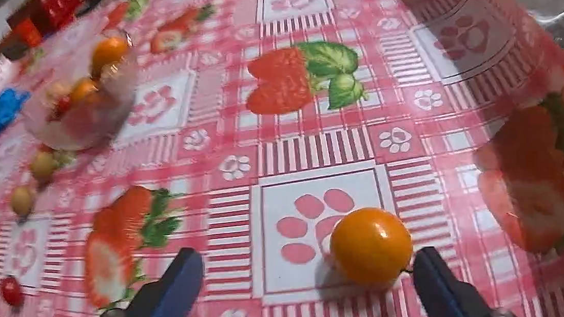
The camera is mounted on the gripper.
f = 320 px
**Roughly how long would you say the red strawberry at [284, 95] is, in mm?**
My estimate is 46 millimeters.

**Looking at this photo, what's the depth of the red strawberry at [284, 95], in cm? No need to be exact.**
I'd say 22 centimeters.

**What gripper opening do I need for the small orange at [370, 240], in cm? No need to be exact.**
Something like 3 centimeters.

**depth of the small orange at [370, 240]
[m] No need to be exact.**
Its depth is about 0.12 meters.

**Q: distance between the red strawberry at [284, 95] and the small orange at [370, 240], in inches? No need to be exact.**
Around 5 inches.

